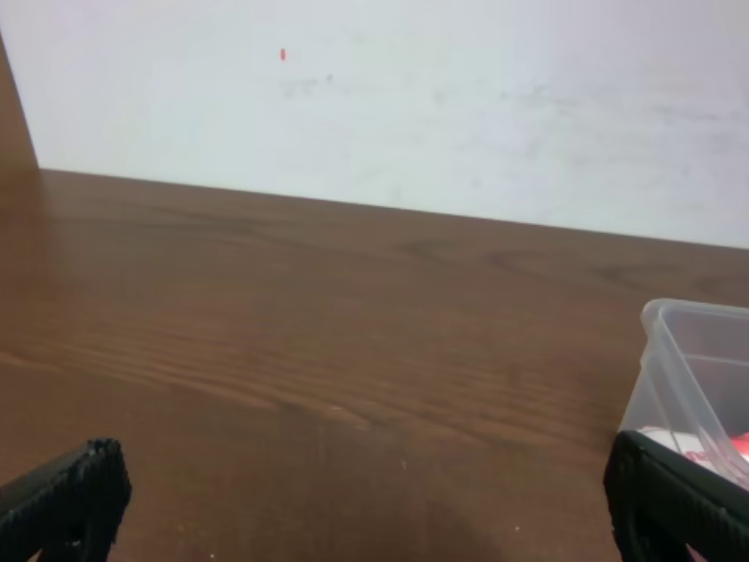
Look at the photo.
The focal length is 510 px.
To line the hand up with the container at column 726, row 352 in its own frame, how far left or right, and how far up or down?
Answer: 22.1 centimetres to the right, 9.7 centimetres down
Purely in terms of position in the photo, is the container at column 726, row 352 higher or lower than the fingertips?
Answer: higher
